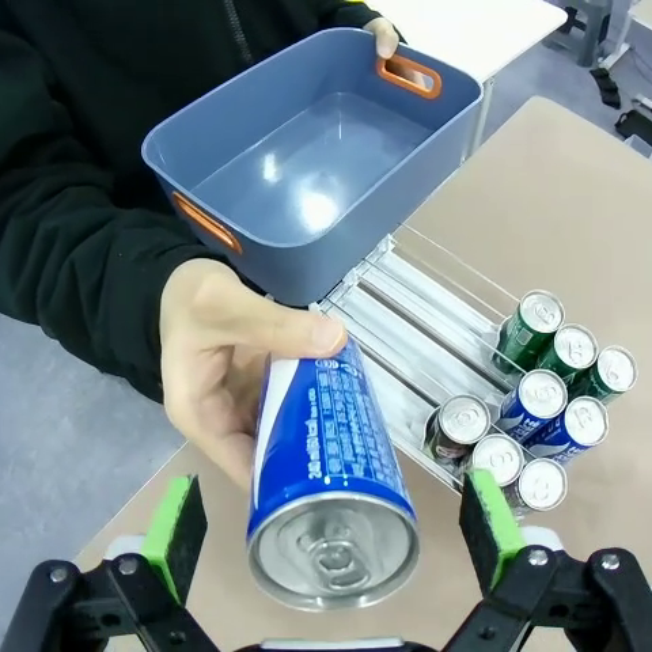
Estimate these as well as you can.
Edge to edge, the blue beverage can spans 42 mm.
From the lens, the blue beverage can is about 123 mm away.
